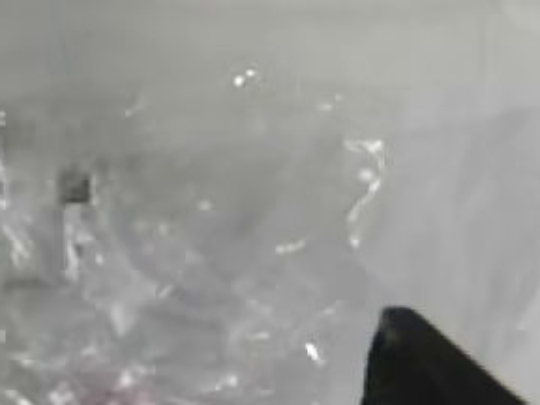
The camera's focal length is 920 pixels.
> Which is the more faraway one, pixel [525, 276] or pixel [225, 282]?
pixel [525, 276]
> Which is the more faraway one, pixel [340, 332] or pixel [270, 83]?
pixel [340, 332]
> Which is the more faraway one, pixel [49, 177] or pixel [520, 225]?
pixel [520, 225]
> How far does pixel [351, 389] lie from the point of view of this shot? Answer in centimetres. Just the number.
20.3
> How far is it from pixel [520, 225] over to pixel [225, 282]? Answer in centimetres. Just the number.
6.8
> Compute the norm of the vector from pixel [351, 389] to pixel [525, 276]. Answer in centimetres. Just the number.
4.6
